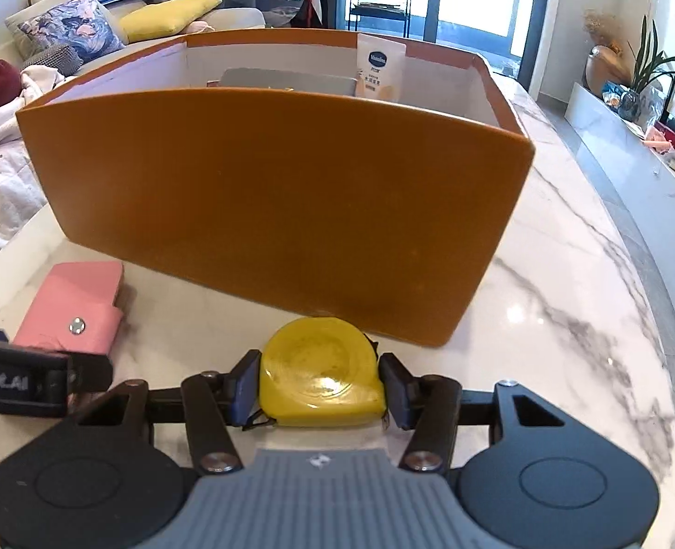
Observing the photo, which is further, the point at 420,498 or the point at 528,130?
the point at 528,130

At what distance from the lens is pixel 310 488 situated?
0.049 metres

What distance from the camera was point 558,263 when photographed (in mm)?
230

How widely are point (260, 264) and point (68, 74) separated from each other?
1.104m

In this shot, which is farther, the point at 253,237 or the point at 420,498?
the point at 253,237

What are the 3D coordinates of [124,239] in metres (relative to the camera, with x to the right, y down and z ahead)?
(-0.132, -0.022, 0.187)

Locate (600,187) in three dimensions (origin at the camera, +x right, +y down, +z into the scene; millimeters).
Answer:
(1220, -403, 1235)

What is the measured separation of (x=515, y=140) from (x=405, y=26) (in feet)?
8.544

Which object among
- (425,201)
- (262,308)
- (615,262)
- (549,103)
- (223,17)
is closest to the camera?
(425,201)

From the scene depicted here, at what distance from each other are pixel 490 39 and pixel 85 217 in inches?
118.06

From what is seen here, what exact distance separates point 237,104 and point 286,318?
112mm

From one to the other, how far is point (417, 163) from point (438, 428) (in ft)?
0.248

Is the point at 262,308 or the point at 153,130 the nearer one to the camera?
the point at 153,130

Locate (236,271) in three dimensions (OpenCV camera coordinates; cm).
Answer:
(-5.1, -0.1, 17.0)

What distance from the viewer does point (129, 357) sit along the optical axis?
0.519ft

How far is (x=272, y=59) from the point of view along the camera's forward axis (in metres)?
0.280

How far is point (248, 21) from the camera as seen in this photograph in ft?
3.923

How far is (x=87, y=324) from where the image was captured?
14.7 cm

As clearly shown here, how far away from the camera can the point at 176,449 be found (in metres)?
0.128

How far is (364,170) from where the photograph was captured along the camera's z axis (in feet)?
0.360

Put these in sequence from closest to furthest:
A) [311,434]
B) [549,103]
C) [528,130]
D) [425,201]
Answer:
[425,201], [311,434], [528,130], [549,103]

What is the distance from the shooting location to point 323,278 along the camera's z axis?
0.153 metres

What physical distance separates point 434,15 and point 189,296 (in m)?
2.802
